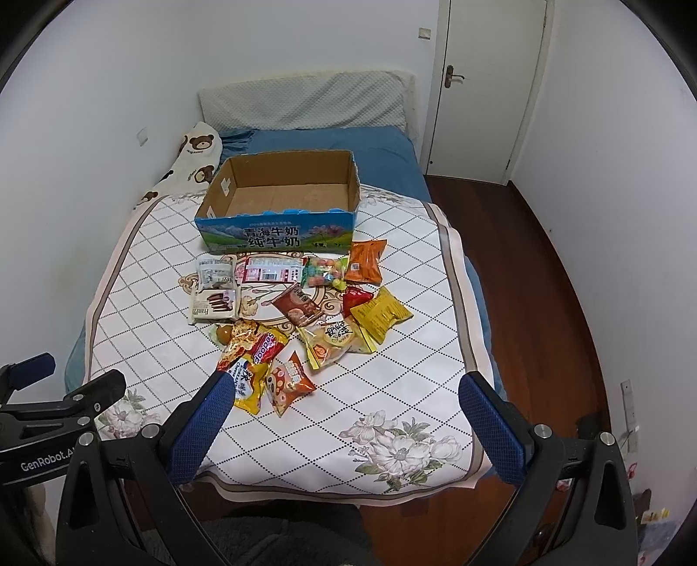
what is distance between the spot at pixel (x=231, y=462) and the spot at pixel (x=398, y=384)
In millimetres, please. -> Approximately 303 mm.
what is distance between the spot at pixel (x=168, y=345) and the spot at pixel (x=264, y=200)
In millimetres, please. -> Approximately 454 mm.
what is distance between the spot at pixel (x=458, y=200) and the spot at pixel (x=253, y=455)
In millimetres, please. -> Approximately 2189 mm.
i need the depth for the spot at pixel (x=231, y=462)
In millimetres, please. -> Approximately 332 mm.
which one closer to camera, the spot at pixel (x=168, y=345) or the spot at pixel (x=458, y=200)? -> The spot at pixel (x=168, y=345).
